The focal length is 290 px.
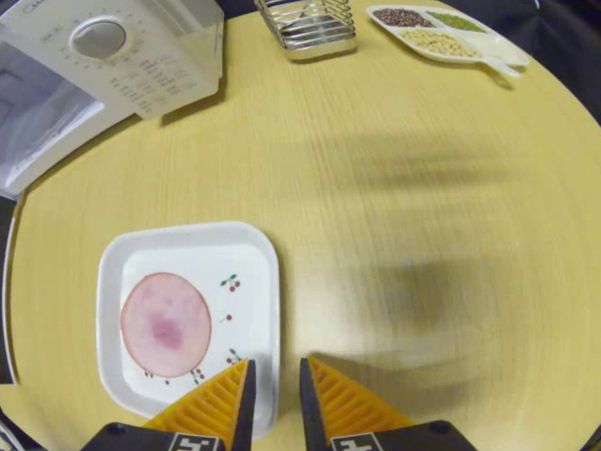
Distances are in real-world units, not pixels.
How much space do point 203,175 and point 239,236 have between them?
0.074 m

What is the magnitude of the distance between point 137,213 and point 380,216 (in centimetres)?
19.5

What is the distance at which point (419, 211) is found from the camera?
0.163m

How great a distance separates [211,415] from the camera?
0.082 m

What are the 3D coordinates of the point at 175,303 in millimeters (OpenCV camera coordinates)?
(-87, 61, 173)

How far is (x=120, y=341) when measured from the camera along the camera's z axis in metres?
0.173

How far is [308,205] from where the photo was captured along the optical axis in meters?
0.179

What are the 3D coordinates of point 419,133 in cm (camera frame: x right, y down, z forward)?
(8.7, -7.7, 18.0)

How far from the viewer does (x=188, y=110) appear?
0.793 ft

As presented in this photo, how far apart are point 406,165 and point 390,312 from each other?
10.6cm

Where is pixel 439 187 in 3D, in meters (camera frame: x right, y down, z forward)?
(0.091, -0.030, 0.165)

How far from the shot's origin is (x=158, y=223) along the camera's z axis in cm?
20.3

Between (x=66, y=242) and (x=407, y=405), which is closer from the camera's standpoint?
(x=407, y=405)

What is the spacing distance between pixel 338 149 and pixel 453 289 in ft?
0.417

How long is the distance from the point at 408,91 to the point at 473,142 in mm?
70

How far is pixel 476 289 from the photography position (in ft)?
0.456

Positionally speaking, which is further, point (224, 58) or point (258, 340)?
point (224, 58)

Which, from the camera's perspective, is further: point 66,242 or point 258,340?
point 66,242

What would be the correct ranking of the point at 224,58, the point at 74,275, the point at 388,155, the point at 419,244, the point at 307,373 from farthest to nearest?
the point at 224,58, the point at 74,275, the point at 388,155, the point at 419,244, the point at 307,373

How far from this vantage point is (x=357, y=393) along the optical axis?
100 mm

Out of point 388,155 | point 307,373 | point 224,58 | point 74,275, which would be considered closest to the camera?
point 307,373

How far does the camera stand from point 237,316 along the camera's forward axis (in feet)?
0.536

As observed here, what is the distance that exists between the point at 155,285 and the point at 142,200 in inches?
3.52
